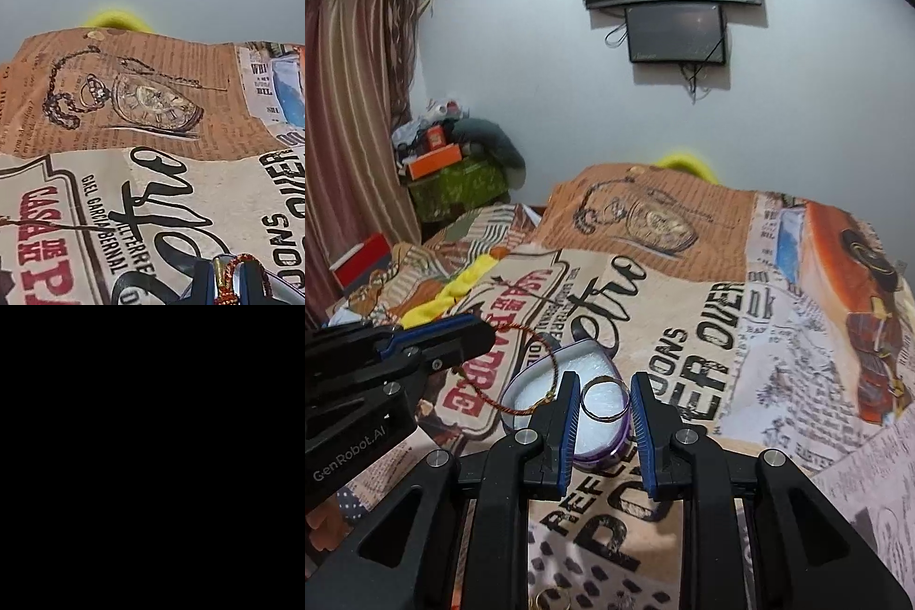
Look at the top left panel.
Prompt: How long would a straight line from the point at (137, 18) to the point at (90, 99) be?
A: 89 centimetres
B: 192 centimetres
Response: A

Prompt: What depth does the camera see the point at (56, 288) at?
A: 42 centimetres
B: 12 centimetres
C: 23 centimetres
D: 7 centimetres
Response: C

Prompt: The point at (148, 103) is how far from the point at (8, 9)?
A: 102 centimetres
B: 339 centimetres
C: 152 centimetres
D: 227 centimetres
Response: A

